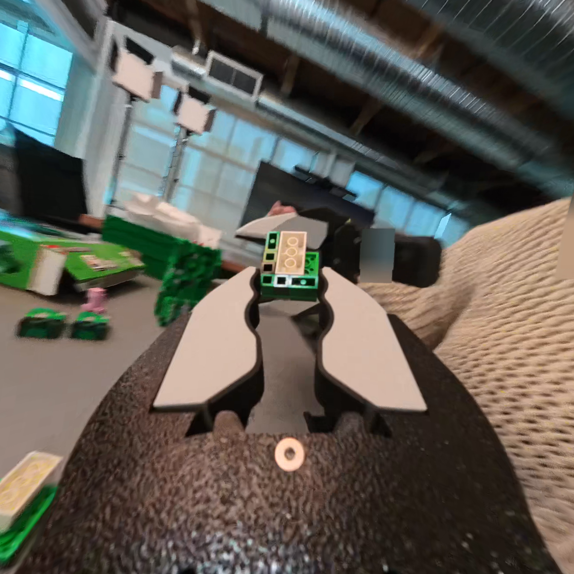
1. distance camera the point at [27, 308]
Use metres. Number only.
0.313
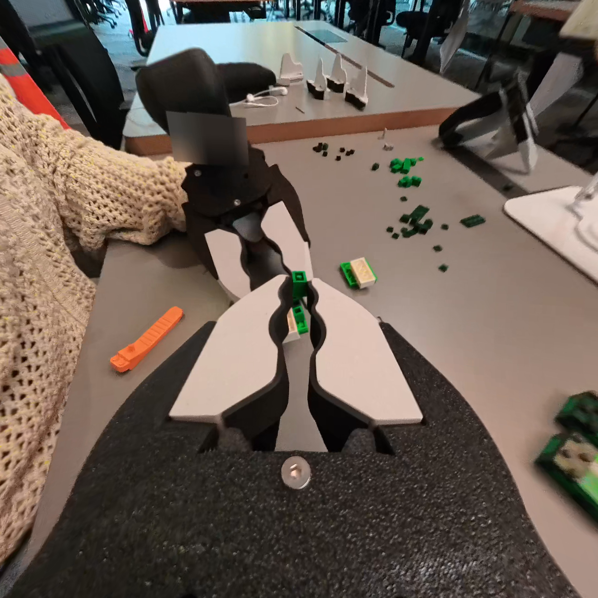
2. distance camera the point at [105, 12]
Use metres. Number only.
4.111
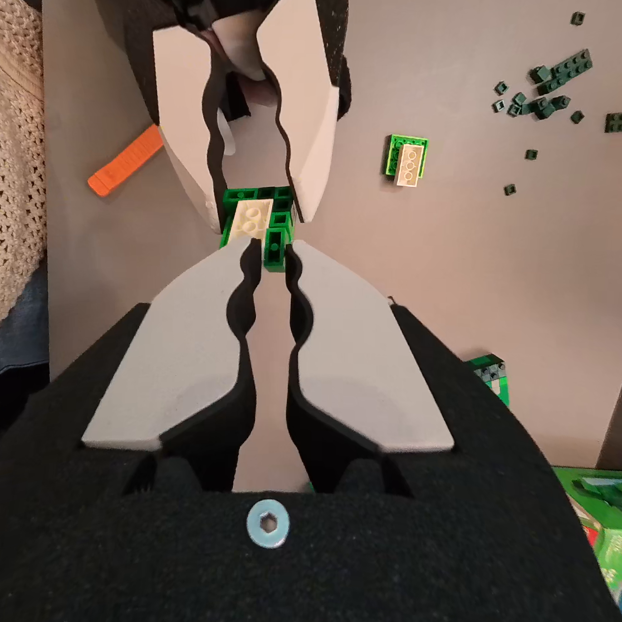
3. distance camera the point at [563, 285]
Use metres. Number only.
0.378
